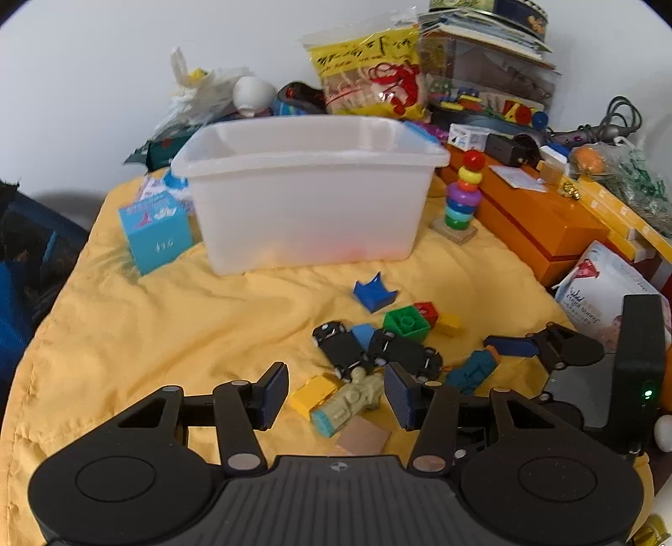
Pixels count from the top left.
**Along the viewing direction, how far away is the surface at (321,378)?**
0.240 metres.

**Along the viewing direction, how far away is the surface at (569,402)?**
0.161 metres.

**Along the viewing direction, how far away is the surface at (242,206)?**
0.282 metres.

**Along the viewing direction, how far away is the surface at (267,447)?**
0.208 metres.

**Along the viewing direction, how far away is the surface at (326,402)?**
0.222 metres.

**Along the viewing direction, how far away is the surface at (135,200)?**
0.405 metres.

